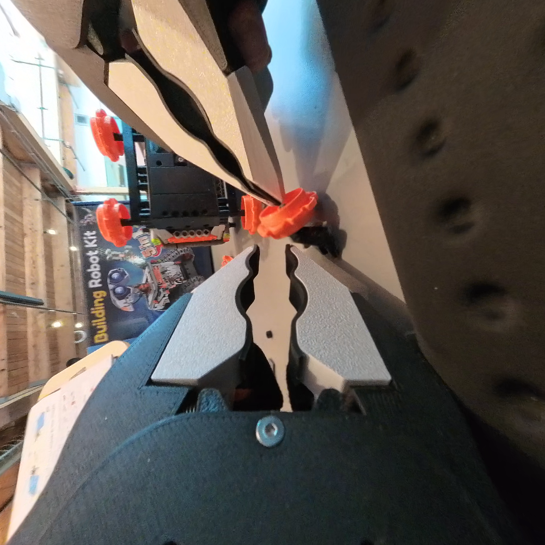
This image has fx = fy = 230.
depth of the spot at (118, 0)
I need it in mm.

95 millimetres

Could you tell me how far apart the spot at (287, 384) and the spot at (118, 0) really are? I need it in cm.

25.3 centimetres

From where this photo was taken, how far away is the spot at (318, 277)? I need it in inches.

4.1 inches

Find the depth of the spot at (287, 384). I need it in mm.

206 millimetres

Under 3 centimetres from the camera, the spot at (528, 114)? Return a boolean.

false

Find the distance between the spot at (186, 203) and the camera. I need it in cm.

19.7 centimetres

